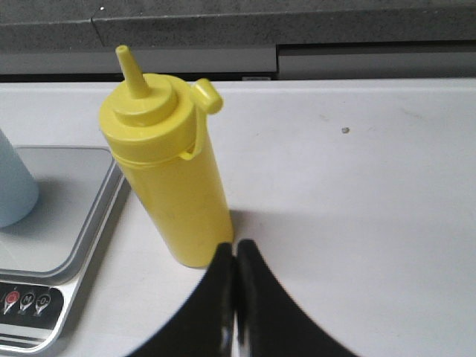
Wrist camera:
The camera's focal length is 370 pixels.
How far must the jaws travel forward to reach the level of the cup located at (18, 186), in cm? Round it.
Roughly 19 centimetres ahead of the tips.
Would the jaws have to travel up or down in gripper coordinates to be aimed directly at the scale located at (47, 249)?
Move down.
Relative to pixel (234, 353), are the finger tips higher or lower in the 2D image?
In the 2D image, the finger tips appear higher than pixel (234, 353).
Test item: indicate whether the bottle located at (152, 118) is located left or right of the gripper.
Confirmed: left.
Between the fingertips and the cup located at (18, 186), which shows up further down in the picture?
In the picture, the fingertips appear further down.
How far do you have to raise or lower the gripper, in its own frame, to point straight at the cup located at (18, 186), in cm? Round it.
It's 5 centimetres down in the gripper's frame.
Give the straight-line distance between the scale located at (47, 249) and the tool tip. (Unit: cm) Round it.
About 26 centimetres from the scale located at (47, 249).
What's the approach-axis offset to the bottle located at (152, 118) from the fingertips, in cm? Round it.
10 centimetres along the approach axis.
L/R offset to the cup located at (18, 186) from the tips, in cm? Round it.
Close to 19 centimetres to the left.
